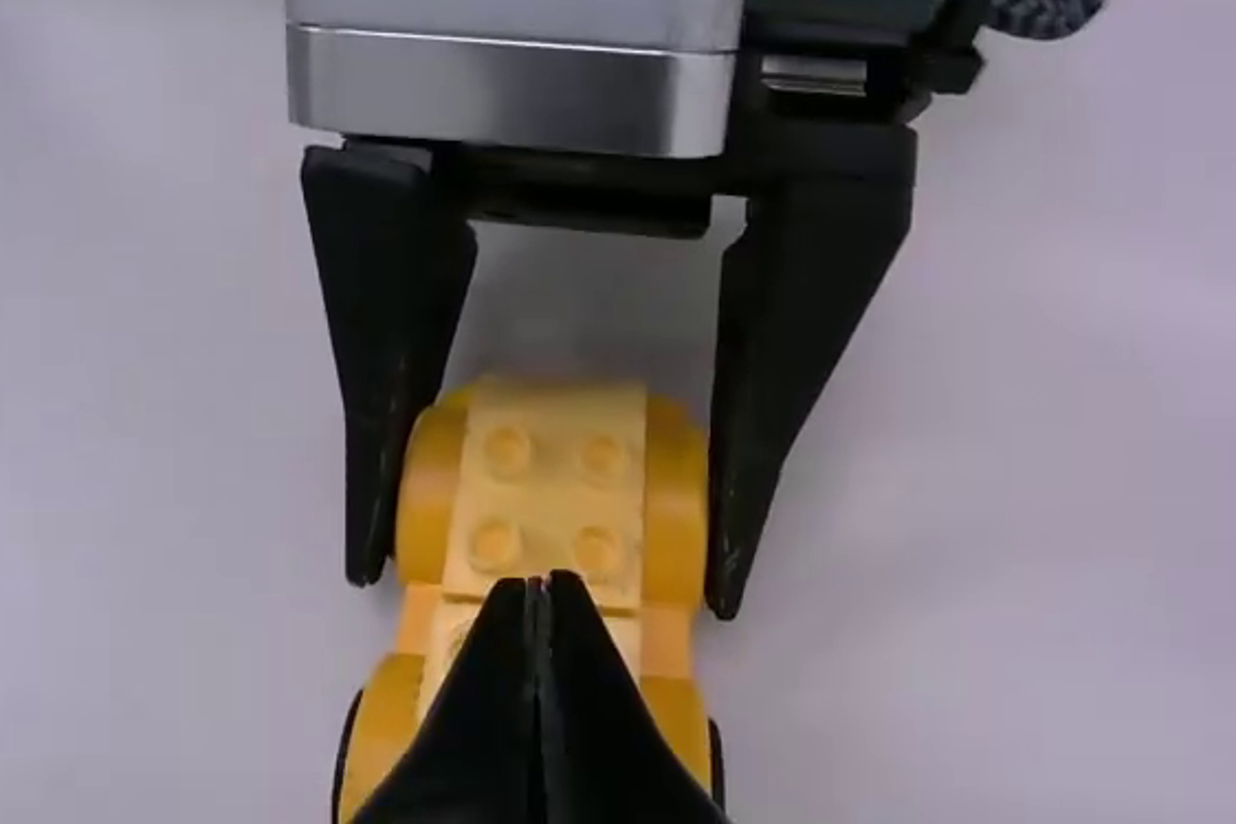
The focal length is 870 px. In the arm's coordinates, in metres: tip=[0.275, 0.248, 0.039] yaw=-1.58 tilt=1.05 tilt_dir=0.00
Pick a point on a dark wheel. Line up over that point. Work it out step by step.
Dark wheel: pixel (348, 726)
Going straight down, the gripper lands at: (549, 732)
Error right in the image ~ -0.033 m
Error up in the image ~ -0.001 m
Image right, in the arm's axes = (cos(yaw), sin(yaw)) = (cos(-1.58), sin(-1.58)) = (-0.009, -1.000)
Image up, in the arm's axes = (-sin(yaw), cos(yaw)) = (1.000, -0.009)
Move = error right * image right + error up * image up = -0.033 * (-0.009, -1.000) + (-0.001) * (1.000, -0.009) = (-0.001, 0.033) m
Target = tip + move = (0.275, 0.248) + (-0.001, 0.033) = (0.274, 0.281) m
Length of the move = sqrt((-0.001)**2 + 0.033**2) = 0.033 m
Already lined up (within 0.02 m)? 0.033 >= 0.02, so no
